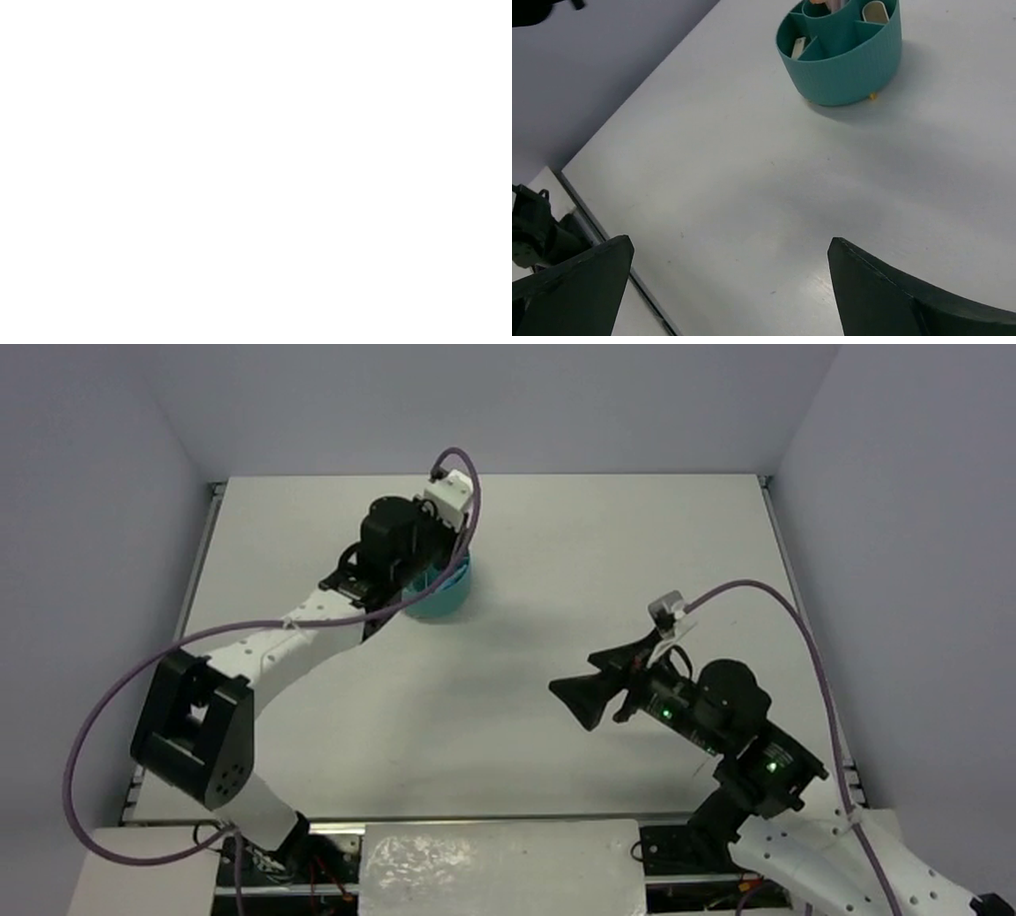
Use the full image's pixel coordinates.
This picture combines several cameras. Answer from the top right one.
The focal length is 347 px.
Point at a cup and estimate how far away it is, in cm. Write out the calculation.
Location: (845, 75)
Edge pixels: (777, 48), (901, 48)
Span in the image = 901 − 777 = 124 px
Physical span ≈ 15.0 cm
Depth = focal length × physical span / span in the image = 347 × 15.0 / 124 = 42.0 cm
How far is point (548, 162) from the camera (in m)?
0.735
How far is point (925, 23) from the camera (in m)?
0.473
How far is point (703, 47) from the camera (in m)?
0.704
